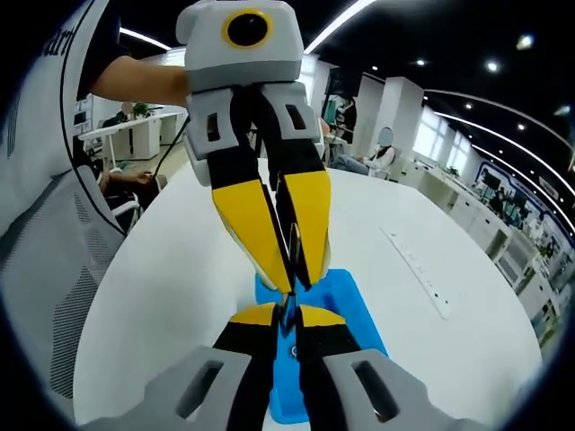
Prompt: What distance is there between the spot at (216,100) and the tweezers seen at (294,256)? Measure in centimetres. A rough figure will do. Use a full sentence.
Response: The vector from the spot at (216,100) to the tweezers seen at (294,256) has a length of 10 cm.

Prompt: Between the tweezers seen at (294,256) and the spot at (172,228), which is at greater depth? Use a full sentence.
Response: For the tweezers seen at (294,256) versus the spot at (172,228), the deeper object is the spot at (172,228).

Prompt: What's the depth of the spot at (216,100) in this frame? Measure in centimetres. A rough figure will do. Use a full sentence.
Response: Measured from the camera, the spot at (216,100) is 10 cm away.

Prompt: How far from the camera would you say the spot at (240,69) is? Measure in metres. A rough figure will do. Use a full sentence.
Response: The spot at (240,69) appears at a camera distance of 0.09 m.

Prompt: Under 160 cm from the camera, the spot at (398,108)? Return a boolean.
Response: false

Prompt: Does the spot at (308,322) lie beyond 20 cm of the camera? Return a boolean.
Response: false

